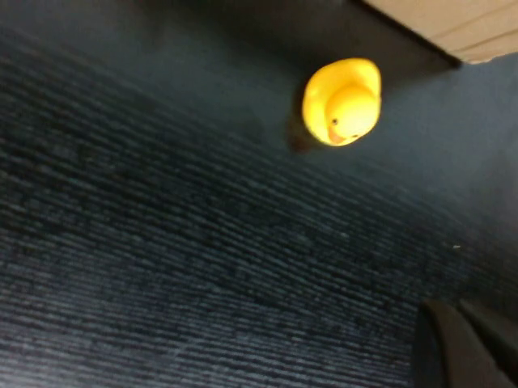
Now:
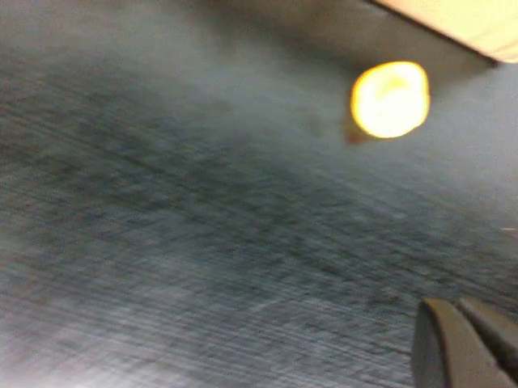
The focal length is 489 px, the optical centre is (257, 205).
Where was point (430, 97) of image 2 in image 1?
[382, 100]
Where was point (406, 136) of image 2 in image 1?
[357, 143]
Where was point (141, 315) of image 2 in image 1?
[31, 364]
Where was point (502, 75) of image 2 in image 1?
[464, 77]
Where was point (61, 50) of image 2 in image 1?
out of view
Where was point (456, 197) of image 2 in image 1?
[406, 214]
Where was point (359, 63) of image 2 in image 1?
[309, 58]
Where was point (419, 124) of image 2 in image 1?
[371, 131]
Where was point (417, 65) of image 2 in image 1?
[372, 62]
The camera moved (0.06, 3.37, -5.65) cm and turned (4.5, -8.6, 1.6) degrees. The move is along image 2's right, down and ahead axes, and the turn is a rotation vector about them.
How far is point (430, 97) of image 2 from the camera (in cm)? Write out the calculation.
Same point in image 1: (382, 100)
Lens distortion: small
With the camera's turn undone = (382, 100) rotated by (-4.5, 8.6, -1.6) degrees = (459, 131)
Parallax in y = 131 − 97 = 34 px
Pixels from centre = 131 − 205 = -74 px
Depth = (focal length × move down − pixels from centre × move ahead) / parallax = (489 × 3.37 − (-74) × (-5.65)) / 34 = (1647.93 − 418.1) / 34 = 1229.83 / 34 = 36.2 cm
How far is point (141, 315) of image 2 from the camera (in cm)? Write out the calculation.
Same point in image 1: (31, 364)
Lens distortion: small
With the camera's turn undone = (31, 364) rotated by (-4.5, 8.6, -1.6) degrees = (115, 403)
Parallax in y = 403 − 315 = 88 px
Pixels from centre = 403 − 205 = 198 px
Depth = (focal length × move down − pixels from centre × move ahead) / parallax = (489 × 3.37 − 198 × (-5.65)) / 88 = (1647.93 − (-1118.7)) / 88 = 2766.63 / 88 = 31.4 cm
